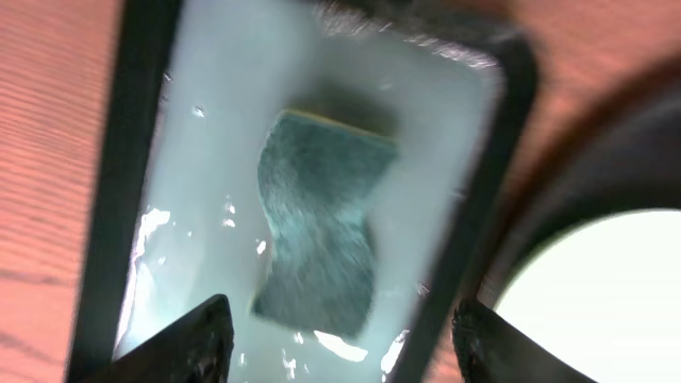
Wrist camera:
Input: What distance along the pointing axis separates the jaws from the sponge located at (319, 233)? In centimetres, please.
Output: roughly 8.2 centimetres
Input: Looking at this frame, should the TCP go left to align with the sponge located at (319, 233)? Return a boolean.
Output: true
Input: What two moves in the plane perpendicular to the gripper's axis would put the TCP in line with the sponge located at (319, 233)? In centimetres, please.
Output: left 1.1 centimetres, down 2.7 centimetres
